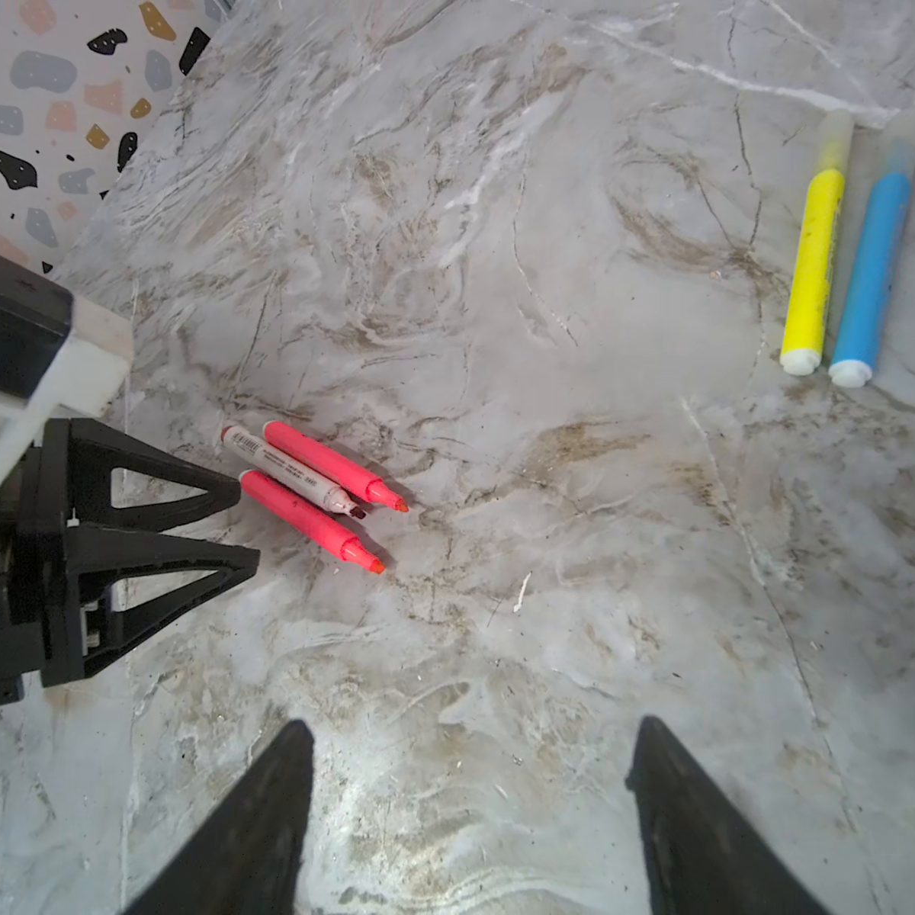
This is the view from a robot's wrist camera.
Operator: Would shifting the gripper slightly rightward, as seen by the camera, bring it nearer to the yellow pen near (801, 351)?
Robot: yes
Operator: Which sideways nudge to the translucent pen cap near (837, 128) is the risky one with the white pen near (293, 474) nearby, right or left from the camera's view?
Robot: left
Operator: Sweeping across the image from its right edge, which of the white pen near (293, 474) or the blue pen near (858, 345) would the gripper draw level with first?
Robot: the blue pen
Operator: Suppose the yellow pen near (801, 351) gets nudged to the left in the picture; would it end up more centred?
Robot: yes
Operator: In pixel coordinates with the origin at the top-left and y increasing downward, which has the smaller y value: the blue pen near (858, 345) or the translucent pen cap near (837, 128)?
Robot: the translucent pen cap
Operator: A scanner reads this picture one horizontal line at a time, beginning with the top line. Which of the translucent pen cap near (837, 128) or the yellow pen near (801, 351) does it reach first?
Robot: the translucent pen cap
